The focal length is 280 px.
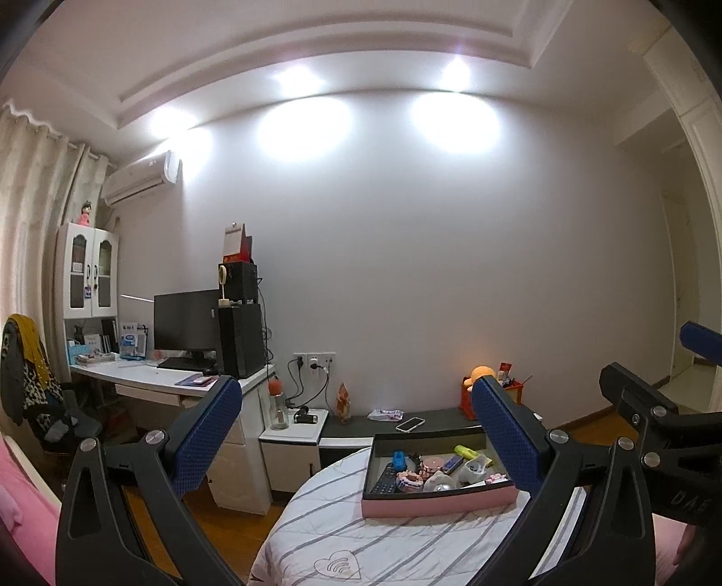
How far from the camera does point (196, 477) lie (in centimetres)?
7.1

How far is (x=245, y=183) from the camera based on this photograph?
5.311ft

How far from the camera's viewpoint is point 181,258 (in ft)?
5.33

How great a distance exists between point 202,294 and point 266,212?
2.069 feet

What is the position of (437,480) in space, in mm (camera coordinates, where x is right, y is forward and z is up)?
(154, 412, -340)

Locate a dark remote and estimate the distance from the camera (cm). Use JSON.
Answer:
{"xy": [385, 480], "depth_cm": 47.5}

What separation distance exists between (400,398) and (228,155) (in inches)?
77.87

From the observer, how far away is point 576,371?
1.47 metres

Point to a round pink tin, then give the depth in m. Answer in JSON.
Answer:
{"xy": [432, 462], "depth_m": 0.464}

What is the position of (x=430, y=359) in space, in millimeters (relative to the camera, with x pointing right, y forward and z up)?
(444, 1535, -367)

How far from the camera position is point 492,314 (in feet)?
5.00

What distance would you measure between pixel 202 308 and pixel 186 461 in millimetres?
1605

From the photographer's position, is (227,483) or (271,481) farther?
(271,481)

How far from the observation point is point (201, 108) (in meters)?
1.48

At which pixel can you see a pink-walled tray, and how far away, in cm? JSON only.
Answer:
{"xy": [436, 501], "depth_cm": 36.1}

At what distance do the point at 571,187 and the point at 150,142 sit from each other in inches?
136.61

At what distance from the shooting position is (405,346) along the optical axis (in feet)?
5.06

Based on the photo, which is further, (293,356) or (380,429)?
(293,356)

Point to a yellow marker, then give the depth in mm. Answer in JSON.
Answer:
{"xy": [465, 451], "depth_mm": 532}

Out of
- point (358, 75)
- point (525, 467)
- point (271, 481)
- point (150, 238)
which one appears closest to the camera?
point (525, 467)

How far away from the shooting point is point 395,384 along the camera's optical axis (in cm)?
154.0
